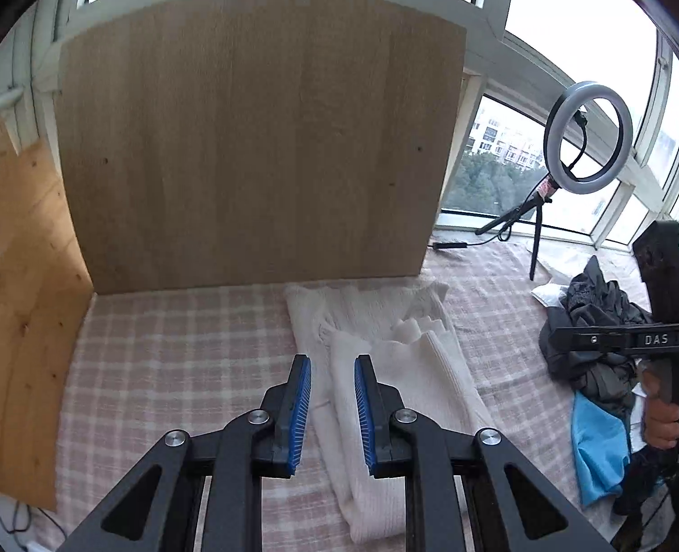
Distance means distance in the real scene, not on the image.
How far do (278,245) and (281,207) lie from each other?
0.153 ft

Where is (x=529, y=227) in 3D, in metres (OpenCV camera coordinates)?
(0.519, -0.138, 0.624)

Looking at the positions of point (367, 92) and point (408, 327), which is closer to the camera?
point (367, 92)

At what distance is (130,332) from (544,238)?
92.4 cm

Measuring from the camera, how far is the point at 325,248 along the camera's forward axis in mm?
334

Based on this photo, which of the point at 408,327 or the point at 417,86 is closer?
the point at 417,86

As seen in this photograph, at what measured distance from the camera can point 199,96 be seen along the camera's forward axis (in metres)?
0.196

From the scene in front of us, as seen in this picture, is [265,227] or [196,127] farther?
[265,227]

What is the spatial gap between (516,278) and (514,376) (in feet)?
0.768

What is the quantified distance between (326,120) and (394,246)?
0.601 ft

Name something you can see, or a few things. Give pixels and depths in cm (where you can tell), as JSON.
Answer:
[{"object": "cream ribbed knit sweater", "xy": [398, 373], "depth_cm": 30.9}, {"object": "tall wooden board", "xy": [258, 138], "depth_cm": 23.9}, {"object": "tripod", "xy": [585, 133]}, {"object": "lighter plank panel", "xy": [19, 309]}]

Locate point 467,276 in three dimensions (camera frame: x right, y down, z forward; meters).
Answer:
(0.226, -0.002, 0.456)

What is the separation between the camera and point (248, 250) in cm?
30.7

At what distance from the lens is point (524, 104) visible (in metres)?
0.332

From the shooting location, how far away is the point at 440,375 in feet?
1.032

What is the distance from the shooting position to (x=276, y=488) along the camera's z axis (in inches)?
7.86

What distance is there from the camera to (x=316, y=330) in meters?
0.333

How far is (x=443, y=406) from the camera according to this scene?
0.285m
